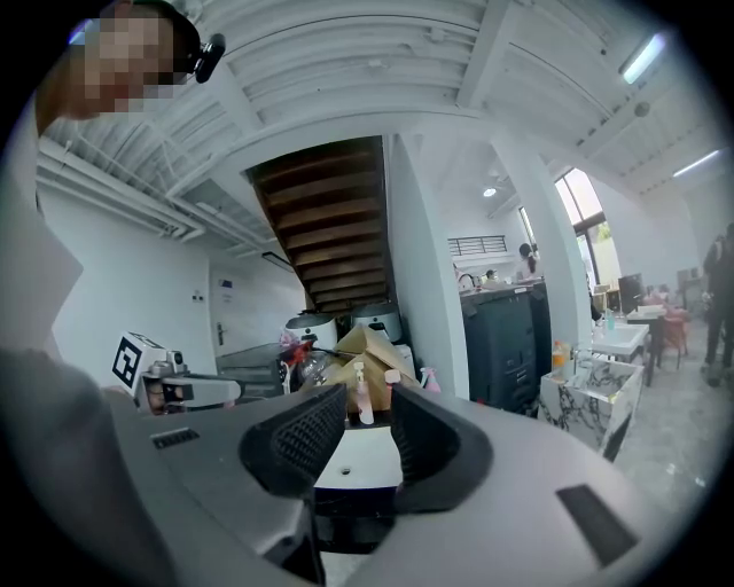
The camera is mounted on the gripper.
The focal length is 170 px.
<question>How far away does pixel x=475, y=255 sit from the point where this was shot?</question>
<answer>337 centimeters</answer>
<question>How far away does pixel x=281, y=231 sit from the point where this was shot?</question>
<answer>182 centimeters</answer>
<question>How far away does pixel x=463, y=174 sit from the point where this was shot?</question>
<answer>190 centimeters</answer>
<question>How far away does pixel x=250, y=326 sit from the point where this was shot?</question>
<answer>271 centimeters</answer>
<question>How far away does pixel x=225, y=365 sit from the point where this was shot?</question>
<answer>87 centimeters</answer>
<question>How far away does pixel x=385, y=172 sit from the point where this was shot?</question>
<answer>174 centimeters</answer>
<question>Checking: how far is pixel x=281, y=231 from pixel x=385, y=172?</question>
<answer>139 centimeters</answer>
